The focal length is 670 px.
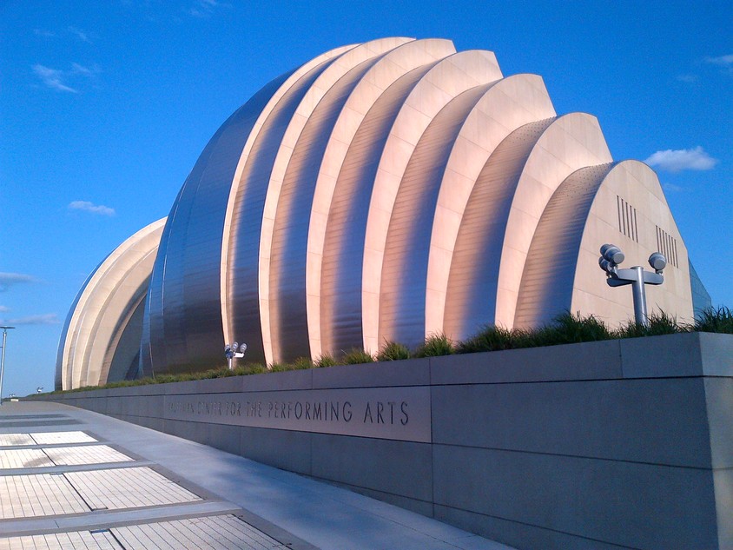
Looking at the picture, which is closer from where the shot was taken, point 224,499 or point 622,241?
point 224,499

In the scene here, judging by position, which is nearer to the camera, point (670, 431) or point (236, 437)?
point (670, 431)

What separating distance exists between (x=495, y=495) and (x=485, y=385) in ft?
4.98

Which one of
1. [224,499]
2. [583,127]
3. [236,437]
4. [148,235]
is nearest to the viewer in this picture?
[224,499]

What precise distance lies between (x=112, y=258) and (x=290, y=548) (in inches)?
1821

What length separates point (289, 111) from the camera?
25562 millimetres

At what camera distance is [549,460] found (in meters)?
8.43

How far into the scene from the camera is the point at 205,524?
968cm

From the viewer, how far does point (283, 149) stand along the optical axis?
2434cm

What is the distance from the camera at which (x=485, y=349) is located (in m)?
10.3

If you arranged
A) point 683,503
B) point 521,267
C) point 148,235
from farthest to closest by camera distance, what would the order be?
point 148,235
point 521,267
point 683,503

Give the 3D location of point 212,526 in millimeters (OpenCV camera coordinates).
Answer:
(-2211, 3612, 9547)

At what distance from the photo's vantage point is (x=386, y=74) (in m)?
25.4

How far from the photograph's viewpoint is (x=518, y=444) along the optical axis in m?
8.90

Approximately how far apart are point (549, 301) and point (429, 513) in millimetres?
10676

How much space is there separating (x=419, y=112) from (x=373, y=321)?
7825mm

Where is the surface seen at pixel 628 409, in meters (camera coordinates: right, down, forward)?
(3.00, 1.54, 7.64)

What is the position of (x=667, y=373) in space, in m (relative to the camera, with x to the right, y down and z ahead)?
(3.30, 1.07, 7.29)

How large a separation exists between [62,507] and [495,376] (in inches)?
285

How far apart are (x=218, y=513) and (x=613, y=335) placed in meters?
6.46

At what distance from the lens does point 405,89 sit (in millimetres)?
24234

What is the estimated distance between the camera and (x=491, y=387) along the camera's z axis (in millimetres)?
9523

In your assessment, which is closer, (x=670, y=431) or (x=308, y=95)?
(x=670, y=431)
